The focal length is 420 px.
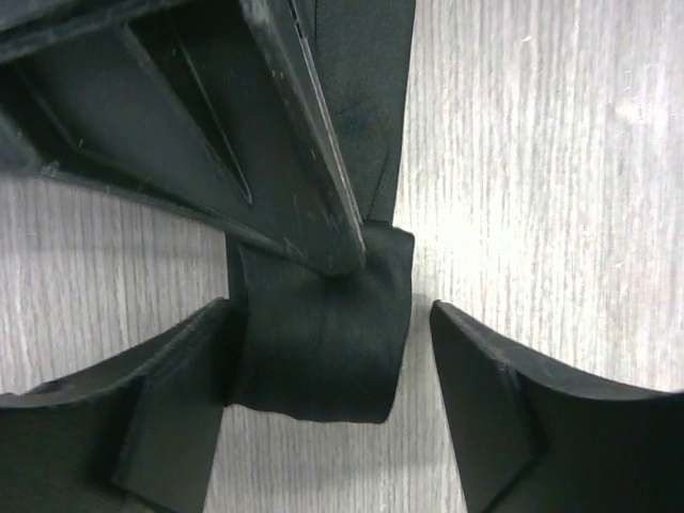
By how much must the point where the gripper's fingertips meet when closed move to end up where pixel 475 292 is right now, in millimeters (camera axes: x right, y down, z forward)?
(54, -5, 10)

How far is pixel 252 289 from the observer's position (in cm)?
13.6

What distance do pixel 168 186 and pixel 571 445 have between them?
0.094m

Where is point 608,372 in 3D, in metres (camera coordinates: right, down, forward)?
(0.107, 0.046, 0.167)

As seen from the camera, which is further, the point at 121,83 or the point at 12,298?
the point at 12,298

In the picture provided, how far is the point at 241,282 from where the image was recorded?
0.468 ft

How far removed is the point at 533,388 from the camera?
0.073m

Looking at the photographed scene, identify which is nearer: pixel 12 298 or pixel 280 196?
pixel 280 196

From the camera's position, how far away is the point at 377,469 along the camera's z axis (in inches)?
6.38

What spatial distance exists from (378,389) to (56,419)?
10.3 centimetres

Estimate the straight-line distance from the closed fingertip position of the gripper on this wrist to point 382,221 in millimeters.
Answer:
36

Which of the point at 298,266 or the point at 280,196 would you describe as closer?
the point at 280,196

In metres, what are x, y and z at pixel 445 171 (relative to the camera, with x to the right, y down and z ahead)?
(0.038, -0.032, 0.155)

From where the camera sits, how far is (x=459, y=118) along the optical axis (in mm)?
154

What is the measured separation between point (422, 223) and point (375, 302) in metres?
0.036

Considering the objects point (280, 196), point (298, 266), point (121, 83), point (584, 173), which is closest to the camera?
point (121, 83)

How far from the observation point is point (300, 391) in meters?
0.140

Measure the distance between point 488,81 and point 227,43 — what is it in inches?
4.48

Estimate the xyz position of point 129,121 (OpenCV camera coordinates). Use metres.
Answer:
(-0.043, -0.028, 0.084)

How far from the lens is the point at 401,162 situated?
0.154 metres

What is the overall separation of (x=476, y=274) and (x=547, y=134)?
0.059m

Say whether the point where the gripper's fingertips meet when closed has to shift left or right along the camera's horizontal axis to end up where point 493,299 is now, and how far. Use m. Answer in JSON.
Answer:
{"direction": "right", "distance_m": 0.061}

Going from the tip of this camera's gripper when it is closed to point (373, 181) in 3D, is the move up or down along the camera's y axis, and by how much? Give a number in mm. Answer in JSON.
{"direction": "up", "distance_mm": 46}

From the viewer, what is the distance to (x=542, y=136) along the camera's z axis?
15.7 cm

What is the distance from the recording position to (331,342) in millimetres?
138

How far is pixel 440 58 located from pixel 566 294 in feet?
0.334

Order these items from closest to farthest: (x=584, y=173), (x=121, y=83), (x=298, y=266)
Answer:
(x=121, y=83) → (x=298, y=266) → (x=584, y=173)
